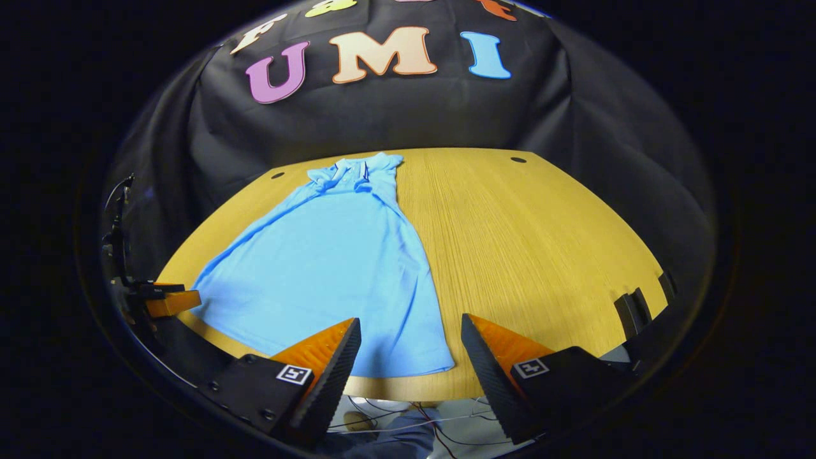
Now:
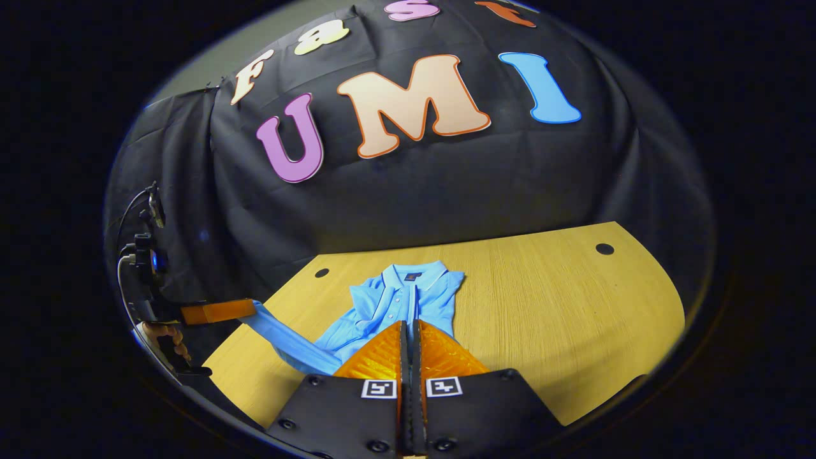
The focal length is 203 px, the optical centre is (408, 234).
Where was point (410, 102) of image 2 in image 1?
[382, 52]
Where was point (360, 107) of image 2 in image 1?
[343, 52]
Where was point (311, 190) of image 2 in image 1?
[282, 107]
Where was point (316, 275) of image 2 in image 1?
[272, 178]
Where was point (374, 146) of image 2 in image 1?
[346, 75]
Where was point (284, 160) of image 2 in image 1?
[265, 87]
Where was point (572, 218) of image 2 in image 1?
[493, 143]
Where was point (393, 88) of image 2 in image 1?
[372, 43]
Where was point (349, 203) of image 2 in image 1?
[313, 117]
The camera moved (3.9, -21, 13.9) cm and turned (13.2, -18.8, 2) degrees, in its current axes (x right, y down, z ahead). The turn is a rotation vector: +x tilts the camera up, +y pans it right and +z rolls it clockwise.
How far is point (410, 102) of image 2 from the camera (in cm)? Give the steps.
In image 1: (382, 52)
Lens distortion: too large to triangulate
Depth by eye ≈ 41.0 cm
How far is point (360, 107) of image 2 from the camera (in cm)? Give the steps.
In image 1: (343, 52)
Lens distortion: too large to triangulate
Depth by eye ≈ 43.2 cm
